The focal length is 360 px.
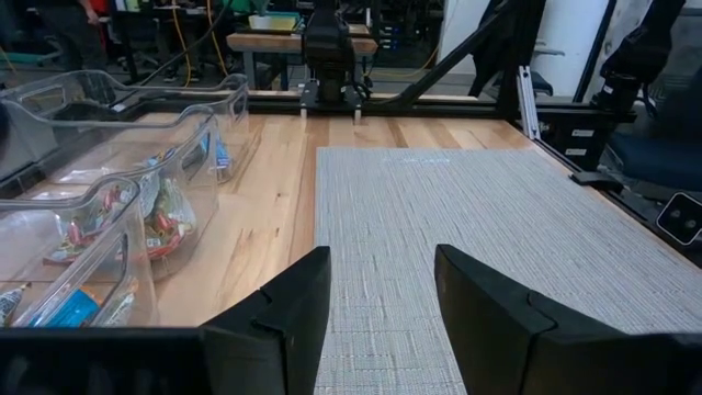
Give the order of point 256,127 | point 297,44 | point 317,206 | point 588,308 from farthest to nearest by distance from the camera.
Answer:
point 297,44 → point 256,127 → point 317,206 → point 588,308

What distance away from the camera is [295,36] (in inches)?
79.18

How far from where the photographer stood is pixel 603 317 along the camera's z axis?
0.953 feet

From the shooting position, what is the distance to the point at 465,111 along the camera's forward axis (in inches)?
29.18

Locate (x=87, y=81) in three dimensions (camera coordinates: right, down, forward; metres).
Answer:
(-0.413, -0.184, 0.544)

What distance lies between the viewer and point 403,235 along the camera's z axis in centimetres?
37.5

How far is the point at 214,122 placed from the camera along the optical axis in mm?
348

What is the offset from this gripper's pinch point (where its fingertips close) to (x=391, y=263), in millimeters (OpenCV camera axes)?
(25, 40, 226)

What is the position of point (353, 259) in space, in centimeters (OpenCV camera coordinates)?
(0.0, 5.6, 33.9)

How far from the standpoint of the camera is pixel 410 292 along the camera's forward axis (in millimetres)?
306

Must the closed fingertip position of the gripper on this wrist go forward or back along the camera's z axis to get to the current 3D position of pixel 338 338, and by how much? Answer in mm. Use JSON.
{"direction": "forward", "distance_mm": 151}

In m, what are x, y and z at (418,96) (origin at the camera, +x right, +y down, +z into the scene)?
(0.133, -0.217, 0.733)

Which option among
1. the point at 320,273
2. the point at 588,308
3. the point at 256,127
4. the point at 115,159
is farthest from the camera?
the point at 256,127

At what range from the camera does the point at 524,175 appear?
51.5 cm

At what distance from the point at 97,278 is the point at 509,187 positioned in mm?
456

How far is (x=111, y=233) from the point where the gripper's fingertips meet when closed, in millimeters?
156

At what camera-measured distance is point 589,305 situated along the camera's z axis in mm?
301

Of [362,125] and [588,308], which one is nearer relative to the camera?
[588,308]

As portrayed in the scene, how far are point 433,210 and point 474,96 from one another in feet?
1.594

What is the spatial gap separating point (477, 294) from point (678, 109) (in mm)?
2215

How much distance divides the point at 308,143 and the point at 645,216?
1.539 ft

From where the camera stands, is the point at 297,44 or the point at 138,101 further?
the point at 297,44

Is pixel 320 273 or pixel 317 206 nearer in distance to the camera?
pixel 320 273

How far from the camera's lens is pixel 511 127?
2.323ft

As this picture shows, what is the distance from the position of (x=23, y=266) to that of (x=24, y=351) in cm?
33.3

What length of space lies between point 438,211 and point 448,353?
19.3 centimetres

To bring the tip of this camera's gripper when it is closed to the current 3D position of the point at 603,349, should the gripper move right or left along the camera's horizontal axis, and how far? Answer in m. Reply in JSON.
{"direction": "right", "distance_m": 0.021}
